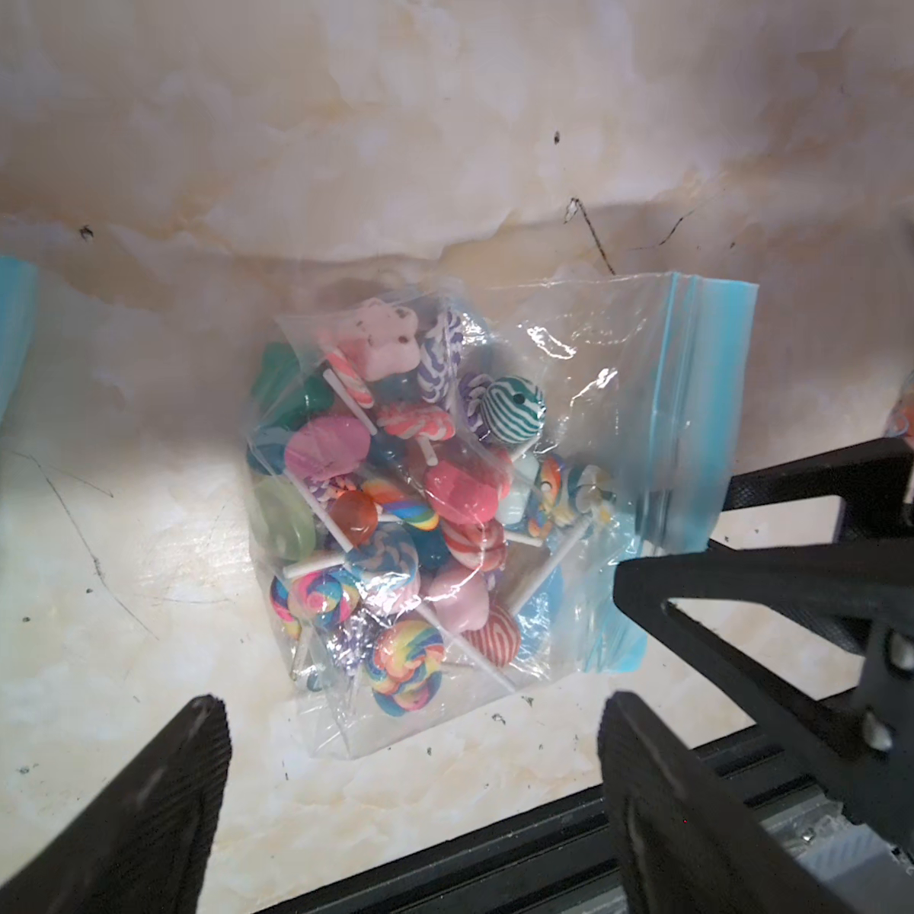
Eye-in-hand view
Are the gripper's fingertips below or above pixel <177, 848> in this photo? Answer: The gripper's fingertips appear above pixel <177, 848> in the photo.
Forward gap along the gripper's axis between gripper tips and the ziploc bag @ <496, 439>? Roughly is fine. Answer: That'd be 0.08 meters.
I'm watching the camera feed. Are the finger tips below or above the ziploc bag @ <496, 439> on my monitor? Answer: The finger tips appear below the ziploc bag @ <496, 439> in the image.
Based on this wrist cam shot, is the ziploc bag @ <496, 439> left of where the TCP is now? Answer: No.
